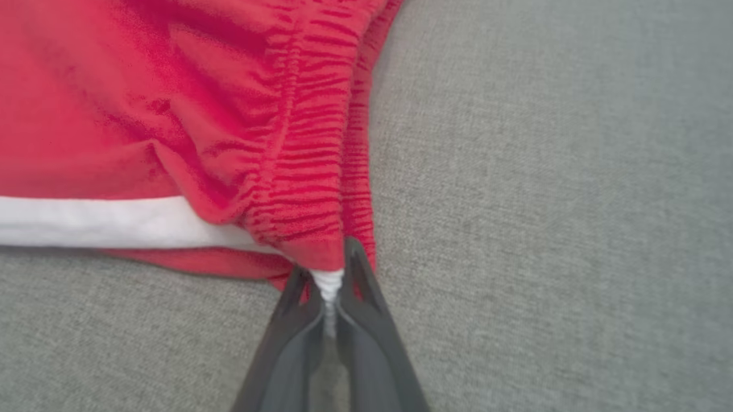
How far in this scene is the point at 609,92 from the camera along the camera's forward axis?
0.14m

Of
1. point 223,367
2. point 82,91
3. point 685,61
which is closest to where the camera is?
point 223,367

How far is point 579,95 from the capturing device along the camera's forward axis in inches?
5.63

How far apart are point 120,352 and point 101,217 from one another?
0.122 ft

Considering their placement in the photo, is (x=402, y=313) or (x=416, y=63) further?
(x=416, y=63)

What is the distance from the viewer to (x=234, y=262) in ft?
0.34

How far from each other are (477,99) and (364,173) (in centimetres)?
5.3

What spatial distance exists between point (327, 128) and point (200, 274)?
0.174ft

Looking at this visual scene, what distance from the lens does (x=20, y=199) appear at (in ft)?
0.35

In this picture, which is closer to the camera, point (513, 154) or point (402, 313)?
point (402, 313)

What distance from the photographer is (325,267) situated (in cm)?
8.7

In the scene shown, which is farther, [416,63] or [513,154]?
[416,63]

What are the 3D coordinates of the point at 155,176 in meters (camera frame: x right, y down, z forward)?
(-0.063, -0.009, 0.113)

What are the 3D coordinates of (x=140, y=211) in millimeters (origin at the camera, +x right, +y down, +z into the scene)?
(-64, 2, 106)

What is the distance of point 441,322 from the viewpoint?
0.10 metres

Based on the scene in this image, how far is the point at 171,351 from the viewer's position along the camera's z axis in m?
0.10

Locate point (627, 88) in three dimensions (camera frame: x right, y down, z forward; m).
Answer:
(0.091, -0.041, 0.145)

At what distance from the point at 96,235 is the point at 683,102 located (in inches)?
7.58

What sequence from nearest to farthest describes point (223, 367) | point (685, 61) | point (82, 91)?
point (223, 367) < point (82, 91) < point (685, 61)

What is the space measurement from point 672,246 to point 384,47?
11.4cm

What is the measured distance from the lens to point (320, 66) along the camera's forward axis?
0.11m

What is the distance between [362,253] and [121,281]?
0.07 metres

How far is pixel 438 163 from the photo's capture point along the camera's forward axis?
5.05 inches
